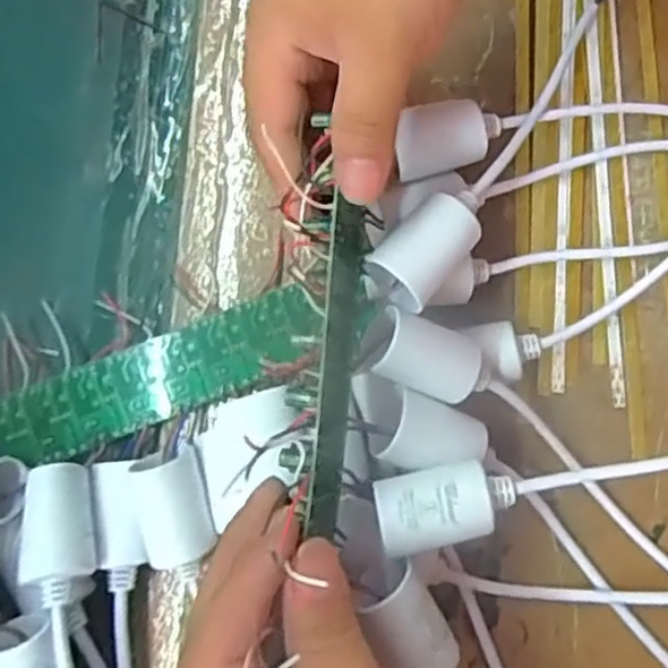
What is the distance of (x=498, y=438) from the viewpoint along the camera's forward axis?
360mm

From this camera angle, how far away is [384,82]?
262 mm

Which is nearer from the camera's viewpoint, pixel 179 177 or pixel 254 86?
pixel 254 86

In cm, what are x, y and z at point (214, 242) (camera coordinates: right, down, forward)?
(-5.6, -4.6, 39.0)

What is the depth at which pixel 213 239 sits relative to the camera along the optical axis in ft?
1.281

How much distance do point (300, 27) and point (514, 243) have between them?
16.1 centimetres

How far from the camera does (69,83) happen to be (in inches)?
16.50

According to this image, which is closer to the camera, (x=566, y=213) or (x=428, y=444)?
(x=428, y=444)

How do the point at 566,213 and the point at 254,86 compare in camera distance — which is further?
the point at 566,213

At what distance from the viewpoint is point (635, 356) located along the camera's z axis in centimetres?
35.0

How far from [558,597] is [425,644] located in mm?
73

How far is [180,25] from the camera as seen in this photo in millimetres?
405

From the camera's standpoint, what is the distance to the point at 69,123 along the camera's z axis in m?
0.411

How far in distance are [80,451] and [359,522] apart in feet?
0.446

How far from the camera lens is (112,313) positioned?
0.396 meters

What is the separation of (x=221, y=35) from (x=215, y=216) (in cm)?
9.6

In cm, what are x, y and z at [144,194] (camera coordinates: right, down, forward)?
(-9.2, -7.2, 40.1)

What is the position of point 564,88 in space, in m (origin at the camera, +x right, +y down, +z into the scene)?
(0.113, -0.121, 0.356)

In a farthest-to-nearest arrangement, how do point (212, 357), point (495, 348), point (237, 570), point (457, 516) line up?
point (212, 357), point (495, 348), point (457, 516), point (237, 570)

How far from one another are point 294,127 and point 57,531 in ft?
0.613

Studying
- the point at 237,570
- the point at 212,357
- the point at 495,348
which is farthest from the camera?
the point at 212,357

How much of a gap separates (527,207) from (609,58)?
87mm

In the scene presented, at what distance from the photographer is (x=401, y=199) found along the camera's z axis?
329mm
